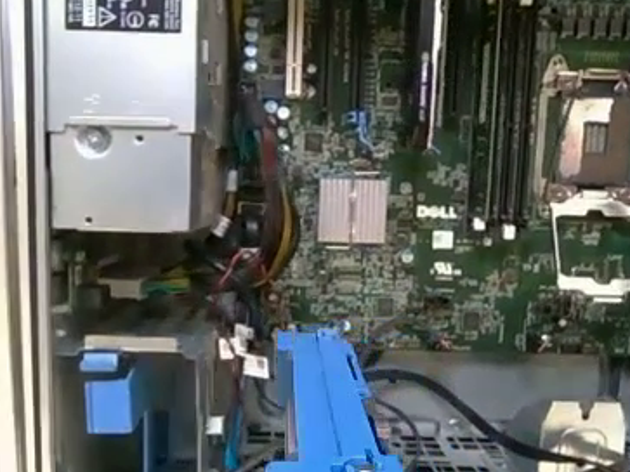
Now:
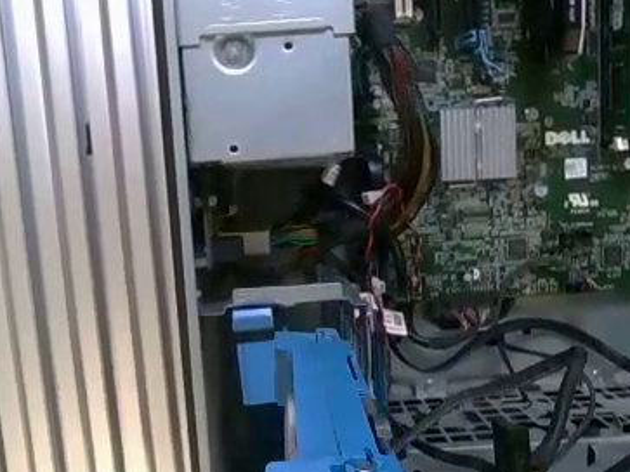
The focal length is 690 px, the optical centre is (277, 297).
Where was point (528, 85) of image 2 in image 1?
[404, 163]
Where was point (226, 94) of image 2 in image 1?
[85, 174]
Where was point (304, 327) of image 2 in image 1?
[151, 369]
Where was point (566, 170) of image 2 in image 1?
[434, 241]
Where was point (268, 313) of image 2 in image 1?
[113, 357]
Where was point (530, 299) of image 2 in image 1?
[396, 352]
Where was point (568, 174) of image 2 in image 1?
[435, 244]
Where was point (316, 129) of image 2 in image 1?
[160, 210]
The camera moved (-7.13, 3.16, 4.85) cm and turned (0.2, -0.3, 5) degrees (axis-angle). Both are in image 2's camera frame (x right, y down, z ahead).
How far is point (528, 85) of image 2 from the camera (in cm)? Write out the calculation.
In image 1: (404, 163)
Lens distortion: small
Corrected for the turn = (404, 163) rotated by (-0.2, 0.3, -5) degrees = (396, 155)
Shift in x = 396 - 528 = -132 px
Pixels from centre = 396 - 277 = 119 px
Depth = (focal length · move right - pixels from centre · move ahead) / shift = (690 · (-7.13) - 119 · 4.85) / (-132) = (-4919.7 - 577.15) / (-132) = -5496.85 / (-132) = 41.6 cm
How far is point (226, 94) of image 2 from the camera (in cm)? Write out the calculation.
In image 1: (85, 174)
Lens distortion: small
Corrected for the turn = (85, 174) rotated by (-0.2, 0.3, -5) degrees = (79, 194)
Shift in x = 79 - 226 = -147 px
Pixels from centre = 79 - 277 = -198 px
Depth = (focal length · move right - pixels from centre · move ahead) / shift = (690 · (-7.13) - (-198) · 4.85) / (-147) = (-4919.7 - (-960.3)) / (-147) = -3959.4 / (-147) = 26.9 cm
